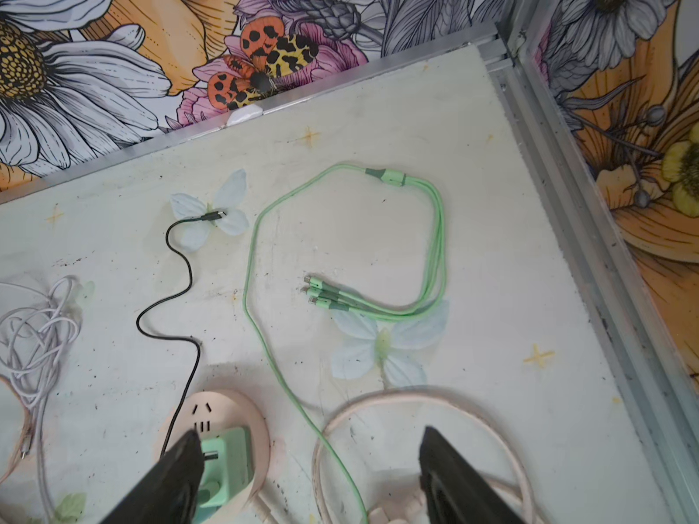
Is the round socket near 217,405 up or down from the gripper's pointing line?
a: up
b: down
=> b
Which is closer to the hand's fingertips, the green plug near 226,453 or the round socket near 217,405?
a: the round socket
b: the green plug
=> b
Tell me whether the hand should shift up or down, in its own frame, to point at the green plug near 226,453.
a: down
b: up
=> a
